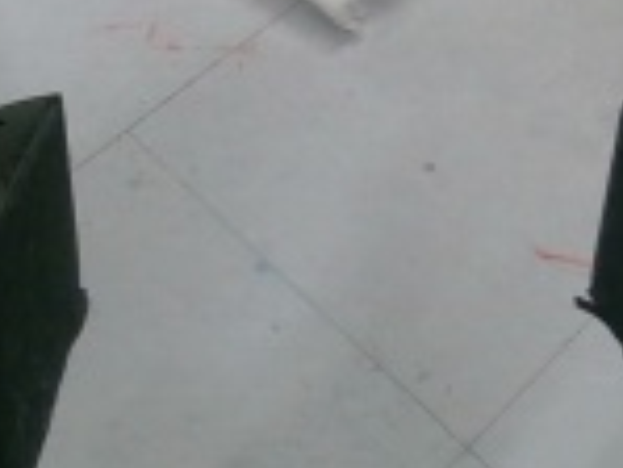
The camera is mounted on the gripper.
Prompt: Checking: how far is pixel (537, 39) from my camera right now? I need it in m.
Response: About 0.199 meters.

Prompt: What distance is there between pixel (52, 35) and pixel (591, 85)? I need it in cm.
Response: Somewhere around 11.8 centimeters.

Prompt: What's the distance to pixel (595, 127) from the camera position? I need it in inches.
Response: 7.4 inches.

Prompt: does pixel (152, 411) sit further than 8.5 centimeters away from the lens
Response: Yes.

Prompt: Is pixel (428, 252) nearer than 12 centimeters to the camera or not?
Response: No.

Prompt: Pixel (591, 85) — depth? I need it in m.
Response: Its depth is about 0.193 meters.

